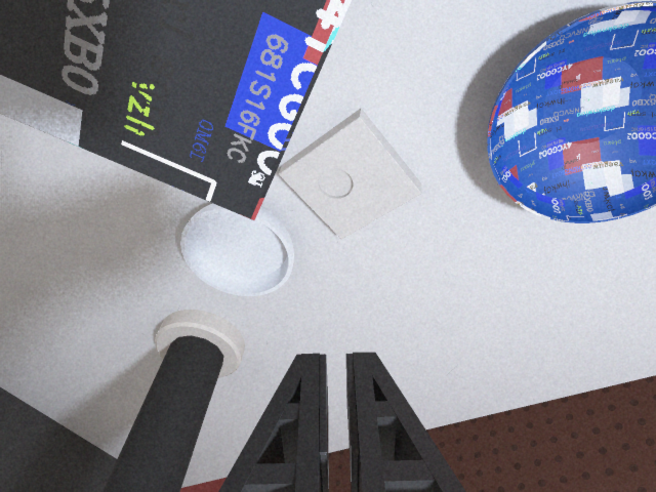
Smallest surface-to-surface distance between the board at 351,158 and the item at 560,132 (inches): 2.2
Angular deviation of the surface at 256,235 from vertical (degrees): 90
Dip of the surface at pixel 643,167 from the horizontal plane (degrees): 39
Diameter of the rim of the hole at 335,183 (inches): 1.0
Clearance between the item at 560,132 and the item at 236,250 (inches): 6.4
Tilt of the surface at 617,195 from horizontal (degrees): 52
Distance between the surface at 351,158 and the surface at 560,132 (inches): 5.5
